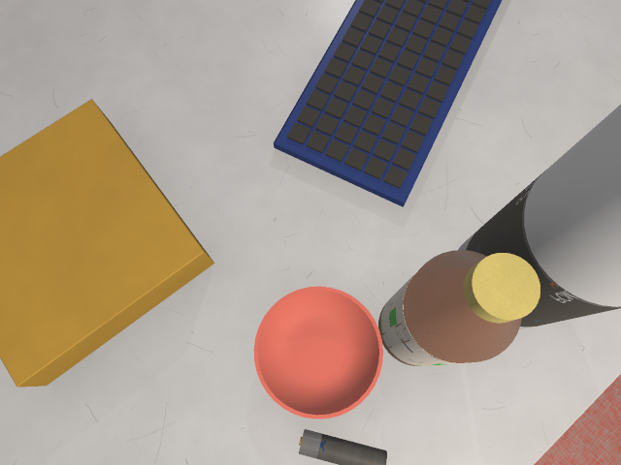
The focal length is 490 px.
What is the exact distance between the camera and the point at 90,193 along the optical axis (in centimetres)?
39.9

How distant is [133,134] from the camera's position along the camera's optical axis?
1.513 ft

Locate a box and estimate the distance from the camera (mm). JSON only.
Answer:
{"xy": [81, 245], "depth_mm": 387}

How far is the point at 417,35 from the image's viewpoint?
47.1 centimetres

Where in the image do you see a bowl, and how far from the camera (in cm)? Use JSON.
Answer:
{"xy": [318, 353], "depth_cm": 40.0}

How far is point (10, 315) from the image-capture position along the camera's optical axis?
1.222 feet

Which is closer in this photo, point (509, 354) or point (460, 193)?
point (509, 354)

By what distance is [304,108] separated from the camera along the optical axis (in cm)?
44.8

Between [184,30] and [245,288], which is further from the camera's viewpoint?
[184,30]

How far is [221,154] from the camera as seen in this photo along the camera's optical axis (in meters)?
0.46

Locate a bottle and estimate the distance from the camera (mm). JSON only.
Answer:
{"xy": [457, 308], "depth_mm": 240}

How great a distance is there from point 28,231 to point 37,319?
0.07m

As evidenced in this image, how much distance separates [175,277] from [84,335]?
78 mm

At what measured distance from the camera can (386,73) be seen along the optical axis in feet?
1.50

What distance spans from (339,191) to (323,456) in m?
0.22

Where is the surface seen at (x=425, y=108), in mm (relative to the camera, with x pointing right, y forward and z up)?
(105, 447, 113)

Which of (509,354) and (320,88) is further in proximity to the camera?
(320,88)

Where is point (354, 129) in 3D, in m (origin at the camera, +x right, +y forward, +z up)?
(0.040, 0.442, 0.093)

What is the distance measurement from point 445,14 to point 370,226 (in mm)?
225

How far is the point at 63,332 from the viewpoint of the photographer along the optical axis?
1.209ft

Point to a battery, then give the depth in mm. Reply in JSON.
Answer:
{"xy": [340, 449], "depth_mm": 367}
